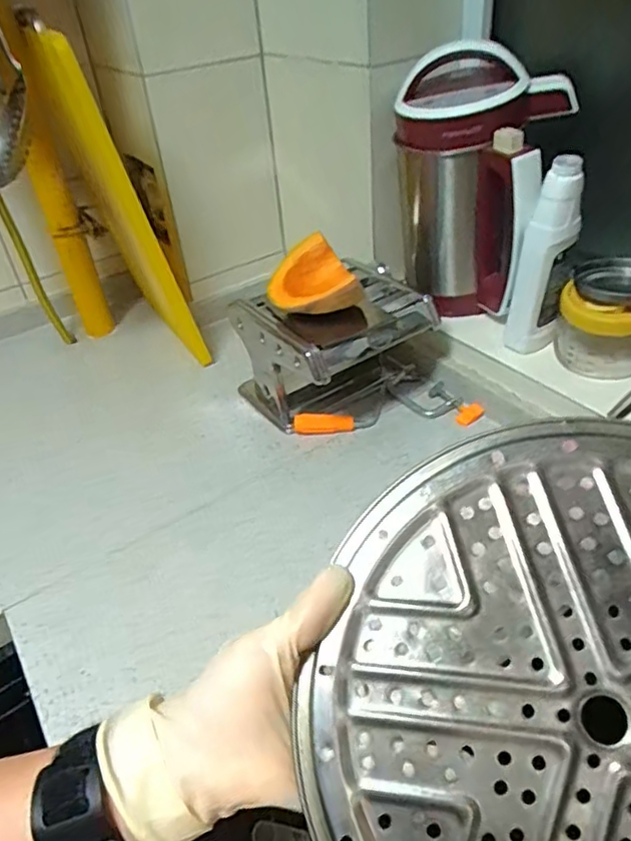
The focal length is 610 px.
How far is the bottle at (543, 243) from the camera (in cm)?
66.9
